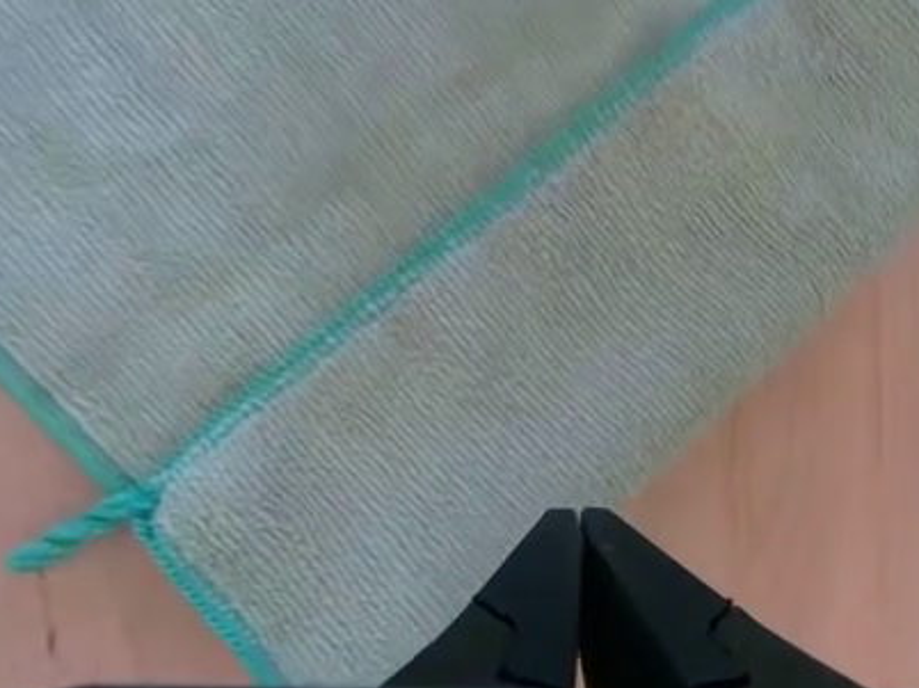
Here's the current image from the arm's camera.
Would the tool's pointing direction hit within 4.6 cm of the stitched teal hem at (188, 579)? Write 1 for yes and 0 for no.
0
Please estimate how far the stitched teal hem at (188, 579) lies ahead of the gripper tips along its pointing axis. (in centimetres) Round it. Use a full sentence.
Counting only the direction the gripper points, the stitched teal hem at (188, 579) is ahead of the jaw tips by 5 cm.
